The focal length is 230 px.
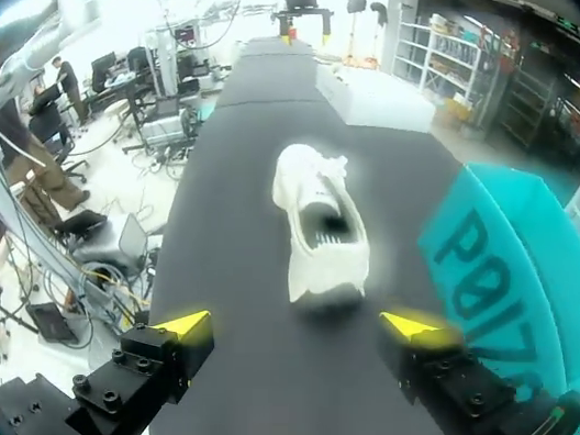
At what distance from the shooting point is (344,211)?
0.877 ft

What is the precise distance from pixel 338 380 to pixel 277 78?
1093 millimetres

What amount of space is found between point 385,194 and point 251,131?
0.36 metres

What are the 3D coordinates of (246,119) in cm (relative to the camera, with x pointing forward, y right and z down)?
(60.4, -12.3, -27.7)

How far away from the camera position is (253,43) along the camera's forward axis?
2.33 metres

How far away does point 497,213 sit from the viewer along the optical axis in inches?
6.65

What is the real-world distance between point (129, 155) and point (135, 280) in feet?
5.46

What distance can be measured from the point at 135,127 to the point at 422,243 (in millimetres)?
3286

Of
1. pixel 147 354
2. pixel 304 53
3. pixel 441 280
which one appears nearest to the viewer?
pixel 147 354

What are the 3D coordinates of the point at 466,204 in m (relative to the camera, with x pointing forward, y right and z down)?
(0.218, 0.209, -0.019)

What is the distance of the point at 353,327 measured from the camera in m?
0.25

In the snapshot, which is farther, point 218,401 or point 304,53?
point 304,53

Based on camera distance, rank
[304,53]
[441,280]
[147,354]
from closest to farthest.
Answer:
[147,354]
[441,280]
[304,53]

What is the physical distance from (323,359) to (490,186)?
0.34 m

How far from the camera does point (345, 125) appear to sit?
587mm

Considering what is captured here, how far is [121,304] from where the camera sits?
2.661 feet

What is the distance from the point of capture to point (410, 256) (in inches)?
12.39

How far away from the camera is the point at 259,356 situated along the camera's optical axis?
224 mm

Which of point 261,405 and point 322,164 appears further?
point 322,164

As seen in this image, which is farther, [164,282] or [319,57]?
[319,57]

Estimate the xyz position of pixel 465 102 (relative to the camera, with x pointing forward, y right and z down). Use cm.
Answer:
(233.5, 250.0, -172.7)

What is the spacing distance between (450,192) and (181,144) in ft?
6.93

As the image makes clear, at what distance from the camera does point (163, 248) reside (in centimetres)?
31.6
